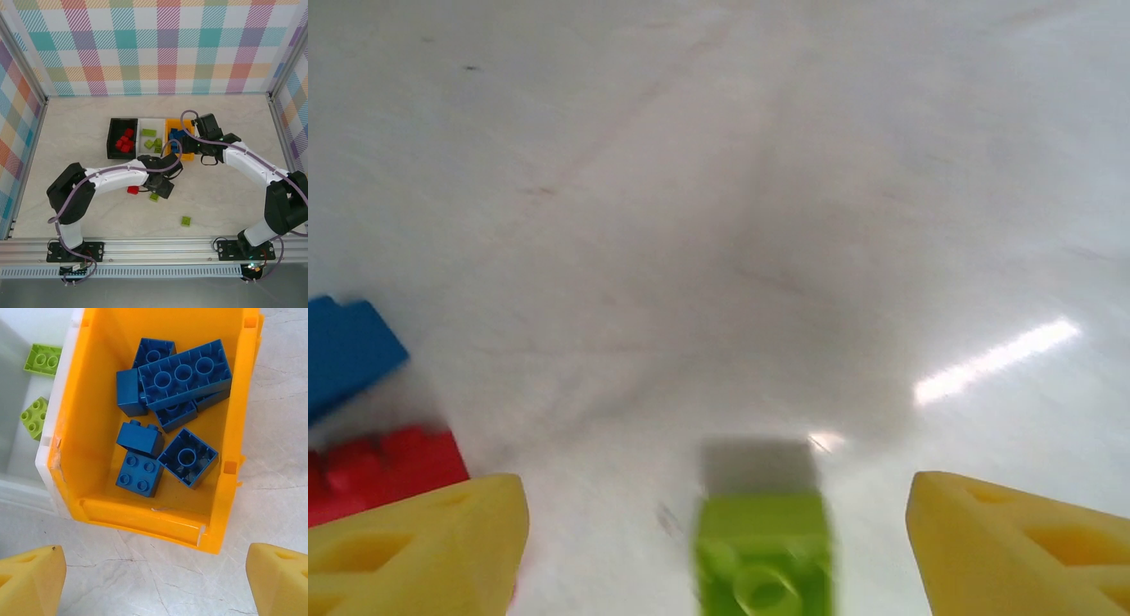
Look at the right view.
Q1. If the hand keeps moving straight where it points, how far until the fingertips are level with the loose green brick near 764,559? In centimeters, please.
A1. about 0.7cm

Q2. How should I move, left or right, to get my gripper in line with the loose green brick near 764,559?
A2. right

